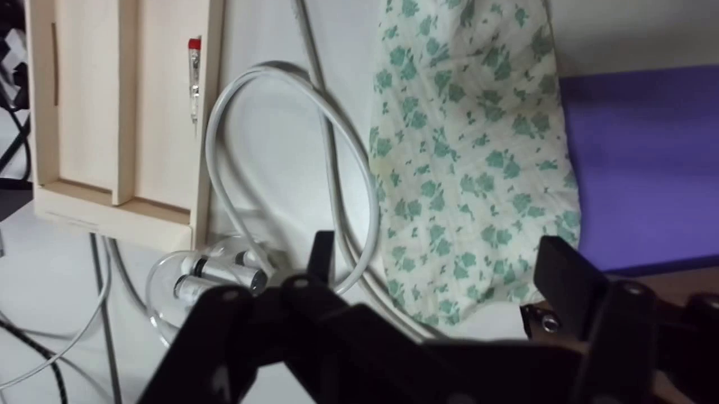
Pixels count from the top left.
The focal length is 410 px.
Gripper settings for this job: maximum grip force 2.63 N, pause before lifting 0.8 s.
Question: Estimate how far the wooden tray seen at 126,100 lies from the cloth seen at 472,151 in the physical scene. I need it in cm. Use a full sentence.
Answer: A straight line from the cloth seen at 472,151 to the wooden tray seen at 126,100 would be 33.0 cm long.

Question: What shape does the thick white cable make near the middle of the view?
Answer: It curves into a rounded loop.

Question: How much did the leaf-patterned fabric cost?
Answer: I can't tell its price from the photo.

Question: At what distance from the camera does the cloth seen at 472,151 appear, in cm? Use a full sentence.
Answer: The cloth seen at 472,151 appears at a camera distance of 32.8 cm.

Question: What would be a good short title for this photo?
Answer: Gripper over a cluttered white tabletop

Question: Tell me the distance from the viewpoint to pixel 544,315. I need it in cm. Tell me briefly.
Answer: Pixel 544,315 sits 30.8 cm from the camera.

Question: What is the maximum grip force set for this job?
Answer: 2.63 N

